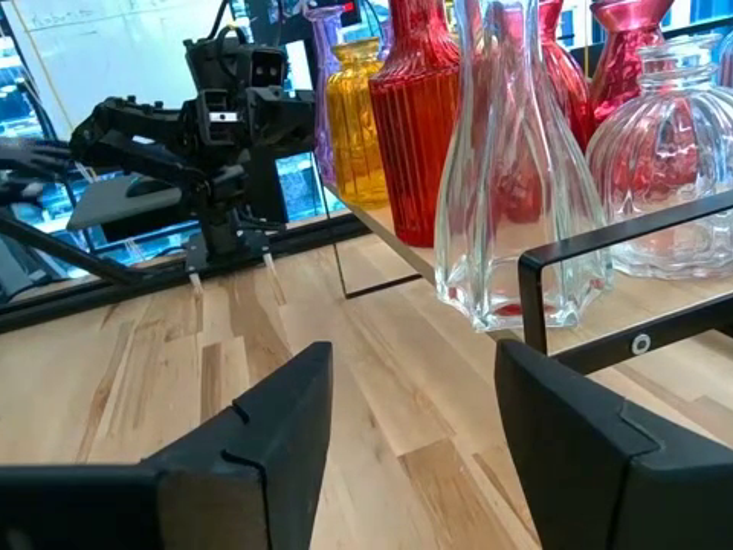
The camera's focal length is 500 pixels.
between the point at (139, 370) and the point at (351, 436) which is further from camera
The point at (139, 370).
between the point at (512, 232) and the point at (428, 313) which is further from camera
The point at (428, 313).
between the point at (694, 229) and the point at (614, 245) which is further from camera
The point at (694, 229).
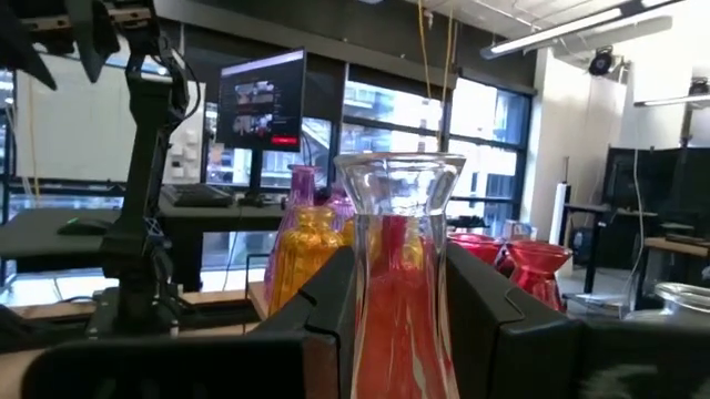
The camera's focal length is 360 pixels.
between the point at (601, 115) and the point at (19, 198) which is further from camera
The point at (601, 115).
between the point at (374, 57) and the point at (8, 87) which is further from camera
The point at (374, 57).
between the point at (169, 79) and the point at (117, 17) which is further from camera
The point at (169, 79).
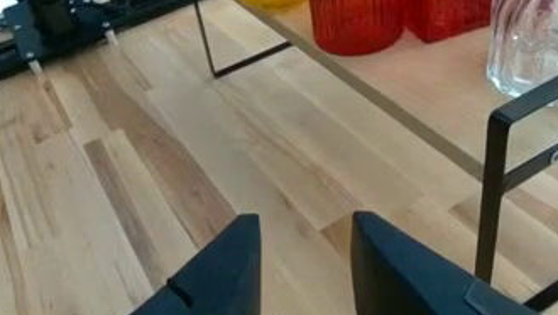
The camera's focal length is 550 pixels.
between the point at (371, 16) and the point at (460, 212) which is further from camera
The point at (460, 212).
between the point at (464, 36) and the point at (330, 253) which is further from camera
The point at (330, 253).
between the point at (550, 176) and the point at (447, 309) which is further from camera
The point at (550, 176).
